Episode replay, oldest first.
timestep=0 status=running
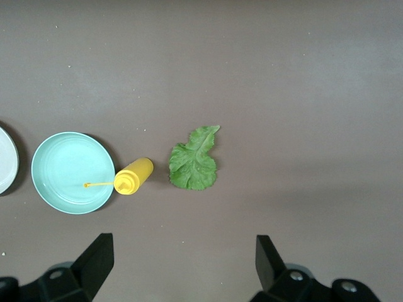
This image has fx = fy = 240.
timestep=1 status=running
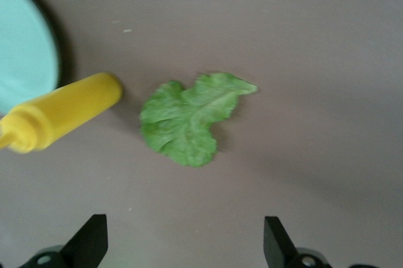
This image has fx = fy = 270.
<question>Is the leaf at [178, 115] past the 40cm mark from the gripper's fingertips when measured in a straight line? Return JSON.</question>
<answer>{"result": false}</answer>
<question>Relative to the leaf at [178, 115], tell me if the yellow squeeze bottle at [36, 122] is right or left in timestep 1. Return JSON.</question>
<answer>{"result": "left"}</answer>
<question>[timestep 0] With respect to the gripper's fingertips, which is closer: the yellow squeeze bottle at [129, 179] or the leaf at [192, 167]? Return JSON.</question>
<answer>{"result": "yellow squeeze bottle"}</answer>
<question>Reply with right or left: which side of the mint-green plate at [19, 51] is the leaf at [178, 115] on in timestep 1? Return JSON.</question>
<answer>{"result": "right"}</answer>
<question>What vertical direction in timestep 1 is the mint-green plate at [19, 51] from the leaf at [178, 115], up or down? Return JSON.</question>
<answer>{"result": "up"}</answer>
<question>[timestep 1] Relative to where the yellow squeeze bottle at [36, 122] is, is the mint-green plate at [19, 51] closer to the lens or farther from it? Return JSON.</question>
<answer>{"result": "farther"}</answer>
